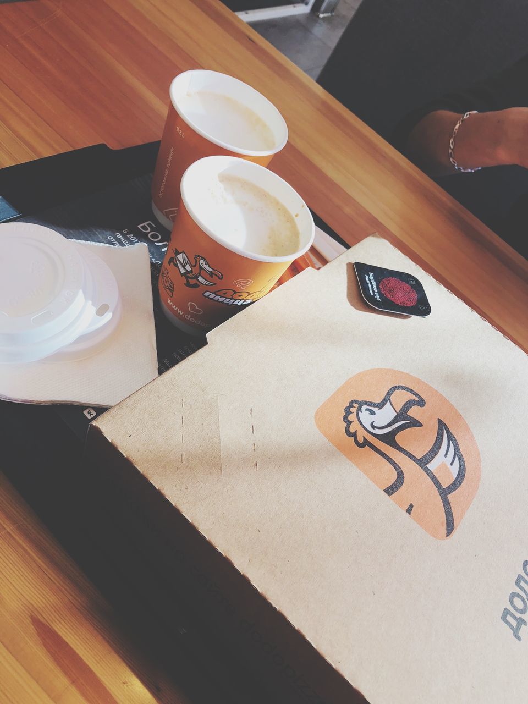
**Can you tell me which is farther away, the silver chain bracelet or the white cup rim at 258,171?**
silver chain bracelet

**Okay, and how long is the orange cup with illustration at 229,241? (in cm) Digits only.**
9.6

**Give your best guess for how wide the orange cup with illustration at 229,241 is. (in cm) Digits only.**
6.4

